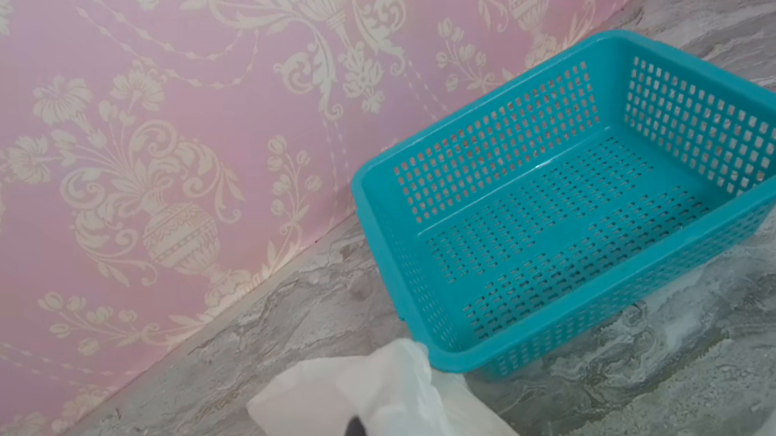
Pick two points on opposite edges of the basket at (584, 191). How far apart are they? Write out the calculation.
Real size ≈ 36.9 cm
Edges: (390, 294), (763, 88)
Size in pixels = √((763 − 390)² + (294 − 88)²) = 426 px
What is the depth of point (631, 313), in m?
0.43
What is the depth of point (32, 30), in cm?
43.3
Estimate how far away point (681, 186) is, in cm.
50.4
